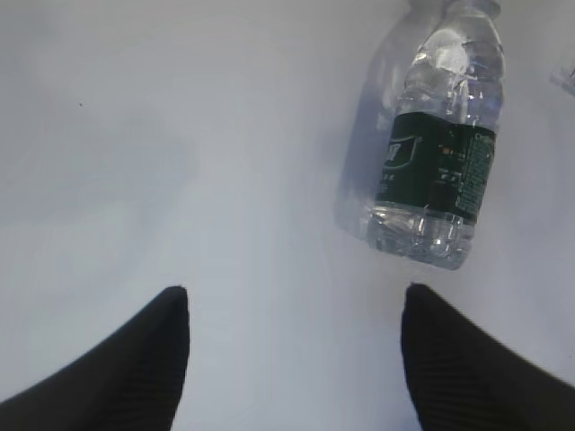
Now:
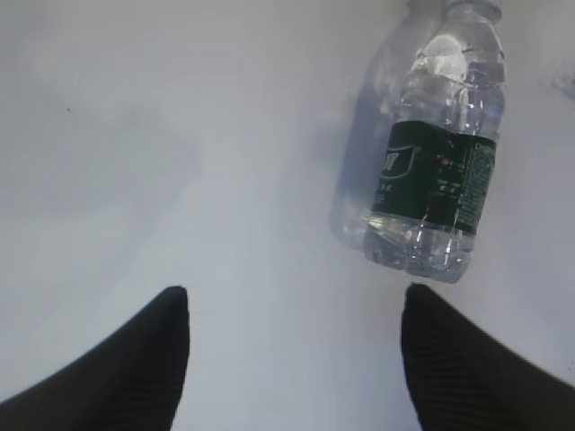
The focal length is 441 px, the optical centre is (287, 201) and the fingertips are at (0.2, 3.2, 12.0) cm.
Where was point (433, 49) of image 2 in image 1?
[434, 43]
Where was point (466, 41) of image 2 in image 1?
[466, 35]
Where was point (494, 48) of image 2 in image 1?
[493, 41]
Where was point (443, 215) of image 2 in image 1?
[444, 204]
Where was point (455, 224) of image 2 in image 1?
[456, 212]
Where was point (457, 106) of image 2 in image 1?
[458, 97]
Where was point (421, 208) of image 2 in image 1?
[423, 197]
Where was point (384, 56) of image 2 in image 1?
[385, 53]
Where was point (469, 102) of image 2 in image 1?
[469, 94]
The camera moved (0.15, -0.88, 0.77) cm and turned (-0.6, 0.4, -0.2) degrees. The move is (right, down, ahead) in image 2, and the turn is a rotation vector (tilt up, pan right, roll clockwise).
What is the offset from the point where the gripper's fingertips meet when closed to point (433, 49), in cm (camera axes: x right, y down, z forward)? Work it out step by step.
Same point in image 1: (434, 43)
Lens distortion: small
Without the rotation = (434, 43) rotated by (0.6, -0.4, 0.2) degrees = (432, 39)
Shift in y = 39 − 49 = -10 px
Pixels from centre = 39 − 201 = -162 px
Depth = (focal length × move down − pixels from centre × move ahead) ÷ shift = (441 × (-0.88) − (-162) × 0.77) ÷ (-10) = (-388.08 − (-124.74)) ÷ (-10) = -263.34 ÷ (-10) = 26.3 cm
Right of the camera = (x − centre x) × depth ÷ focal length = (433 − 287) × 26.3 ÷ 441 = 8.7 cm
Down from the camera = (y − centre y) × depth ÷ focal length = (49 − 201) × 26.3 ÷ 441 = -9.1 cm
From the fingertips = (right, down, depth) − fingertips = (8.7, -9.1, 26.3) − (0.2, 3.2, 12.0) = (8.5, -12.3, 14.3) cm
If I closed now, would that point be between the fingertips? no
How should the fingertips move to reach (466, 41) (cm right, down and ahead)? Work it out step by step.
Same point in image 1: (466, 35)
Lens distortion: small
Without the rotation = (466, 35) rotated by (0.6, -0.4, 0.2) degrees = (464, 31)
Shift in y = 31 − 41 = -10 px
Pixels from centre = 31 − 201 = -170 px
Depth = (focal length × move down − pixels from centre × move ahead) ÷ shift = (441 × (-0.88) − (-170) × 0.77) ÷ (-10) = (-388.08 − (-130.9)) ÷ (-10) = -257.18 ÷ (-10) = 25.7 cm
Right of the camera ≈ 10.3 cm
Down from the camera ≈ -9.2 cm
From the fingertips = (right, down, depth) − fingertips = (10.3, -9.2, 25.7) − (0.2, 3.2, 12.0) = (10.1, -12.4, 13.7) cm
If I closed now, would that point be between the fingertips? no
